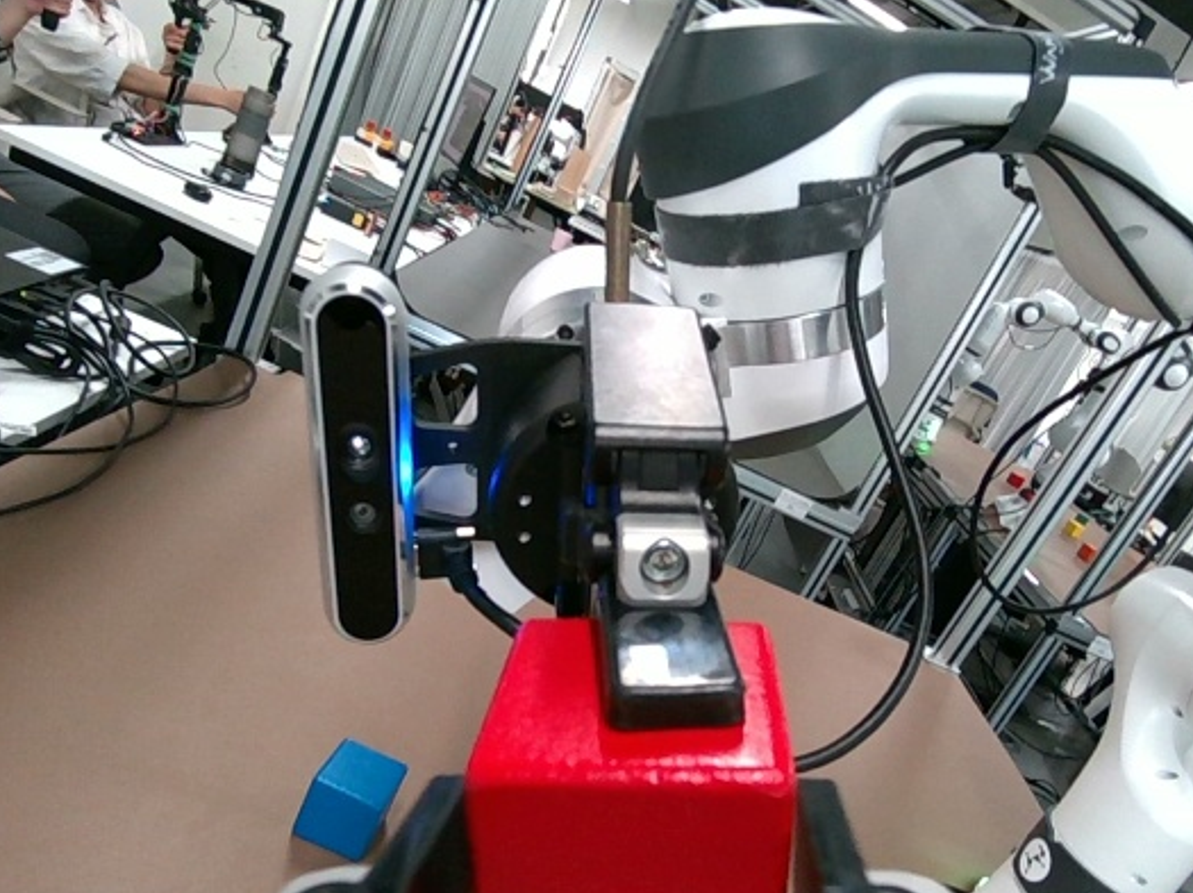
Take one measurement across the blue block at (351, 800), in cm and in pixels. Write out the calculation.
Actual span ≈ 5.3 cm
Edge pixels: (311, 782), (385, 816)
Apparent span = √((385 - 311)² + (816 - 782)²) = 81 px
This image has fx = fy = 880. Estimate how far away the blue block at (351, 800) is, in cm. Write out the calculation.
Distance = focal length × actual span / apparent span = 880 × 5.3 / 81 = 57.6 cm
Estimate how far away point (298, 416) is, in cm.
115.0
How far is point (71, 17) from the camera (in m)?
2.085
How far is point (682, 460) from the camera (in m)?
0.159
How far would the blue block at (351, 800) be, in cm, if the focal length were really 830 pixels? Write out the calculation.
Distance = focal length × actual span / apparent span = 830 × 5.3 / 81 = 54.3 cm
